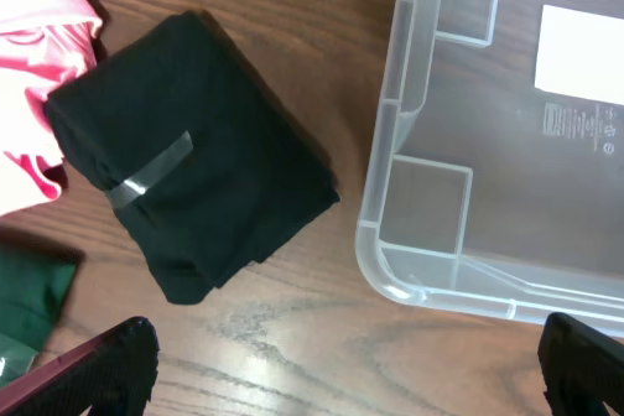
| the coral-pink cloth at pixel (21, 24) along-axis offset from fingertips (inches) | 8.7 |
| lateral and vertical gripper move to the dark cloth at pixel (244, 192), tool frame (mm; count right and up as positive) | -63, -44 |
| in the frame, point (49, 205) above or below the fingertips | above |
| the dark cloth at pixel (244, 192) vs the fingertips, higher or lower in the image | higher |
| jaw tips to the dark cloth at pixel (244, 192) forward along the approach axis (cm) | 16.9 |
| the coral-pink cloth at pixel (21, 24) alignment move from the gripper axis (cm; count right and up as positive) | -21.5, 5.7 |
